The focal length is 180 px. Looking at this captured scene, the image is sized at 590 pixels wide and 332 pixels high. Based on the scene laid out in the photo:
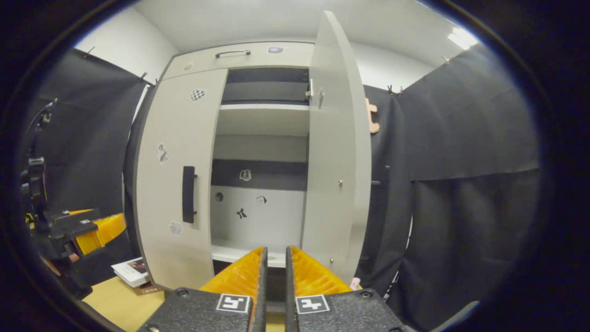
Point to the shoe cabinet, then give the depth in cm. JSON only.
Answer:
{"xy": [232, 66], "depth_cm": 25.9}

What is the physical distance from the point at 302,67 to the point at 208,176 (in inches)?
10.80

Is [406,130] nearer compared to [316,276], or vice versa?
[316,276]

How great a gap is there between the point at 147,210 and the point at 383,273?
817 mm

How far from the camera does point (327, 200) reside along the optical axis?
15.6 cm

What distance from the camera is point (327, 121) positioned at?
0.561ft

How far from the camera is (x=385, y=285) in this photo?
52.9cm

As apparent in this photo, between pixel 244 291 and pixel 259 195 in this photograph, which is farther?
pixel 259 195

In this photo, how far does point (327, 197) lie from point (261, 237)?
13.18 inches

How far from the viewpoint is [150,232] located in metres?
0.19

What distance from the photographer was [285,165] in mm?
433

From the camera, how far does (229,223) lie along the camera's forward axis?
1.351 feet

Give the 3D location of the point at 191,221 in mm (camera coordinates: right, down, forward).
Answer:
(-145, 86, 204)

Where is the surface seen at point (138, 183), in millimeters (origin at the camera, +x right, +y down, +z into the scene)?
(-256, 25, 201)

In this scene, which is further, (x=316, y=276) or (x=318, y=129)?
(x=318, y=129)

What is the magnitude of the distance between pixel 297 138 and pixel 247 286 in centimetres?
39.7

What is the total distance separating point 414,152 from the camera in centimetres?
53.9

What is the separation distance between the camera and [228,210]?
41.5cm
